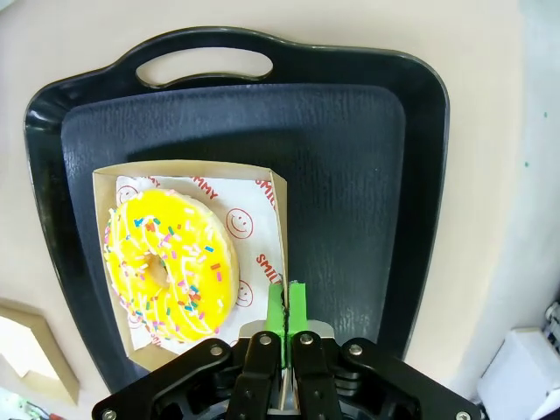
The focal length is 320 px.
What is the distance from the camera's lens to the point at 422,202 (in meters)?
0.187

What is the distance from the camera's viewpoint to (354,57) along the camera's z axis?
0.156 meters

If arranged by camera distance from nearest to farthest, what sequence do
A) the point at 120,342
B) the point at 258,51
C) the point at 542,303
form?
the point at 258,51
the point at 120,342
the point at 542,303

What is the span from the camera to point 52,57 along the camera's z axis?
180 mm

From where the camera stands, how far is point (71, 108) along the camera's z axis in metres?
0.191

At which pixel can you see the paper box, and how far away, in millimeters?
(183, 166), 162 millimeters

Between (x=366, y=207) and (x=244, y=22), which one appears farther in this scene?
(x=366, y=207)

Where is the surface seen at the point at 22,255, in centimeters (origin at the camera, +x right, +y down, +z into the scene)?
(-26.9, 4.0, 25.1)

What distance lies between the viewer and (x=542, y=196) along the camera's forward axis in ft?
3.355

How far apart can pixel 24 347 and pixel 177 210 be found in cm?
39.3

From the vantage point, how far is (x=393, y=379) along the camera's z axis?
8.1 centimetres

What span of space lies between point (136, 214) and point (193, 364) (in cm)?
10.2

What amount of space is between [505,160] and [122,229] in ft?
0.859

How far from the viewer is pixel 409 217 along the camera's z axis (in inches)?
7.83

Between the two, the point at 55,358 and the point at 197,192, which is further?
the point at 55,358

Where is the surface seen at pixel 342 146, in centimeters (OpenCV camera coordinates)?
(3.9, -4.5, 19.3)

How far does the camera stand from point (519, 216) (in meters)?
1.067

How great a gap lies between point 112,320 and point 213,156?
7.52 inches

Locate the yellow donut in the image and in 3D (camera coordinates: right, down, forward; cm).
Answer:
(198, 253), at (-4.2, 1.8, 15.6)
